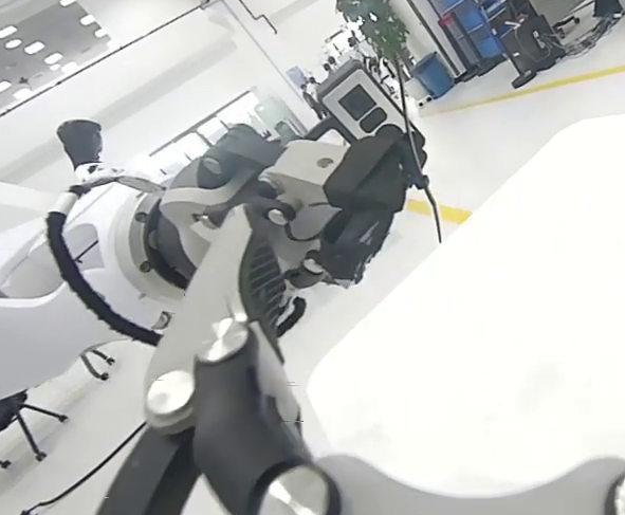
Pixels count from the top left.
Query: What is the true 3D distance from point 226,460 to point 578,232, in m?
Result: 0.50 meters
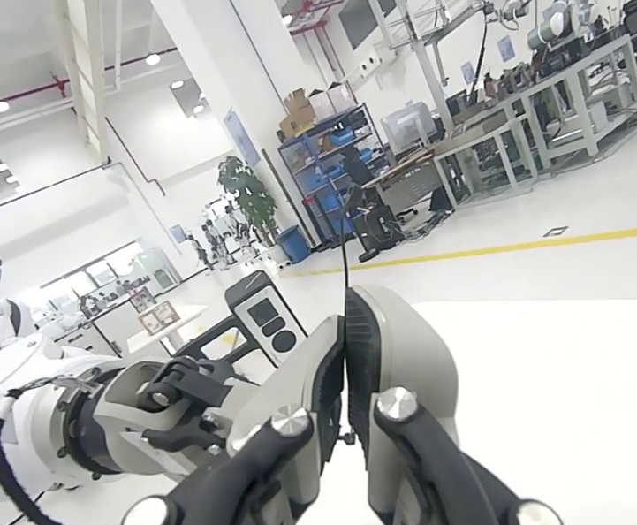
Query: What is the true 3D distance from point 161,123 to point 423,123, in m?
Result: 4.48 meters
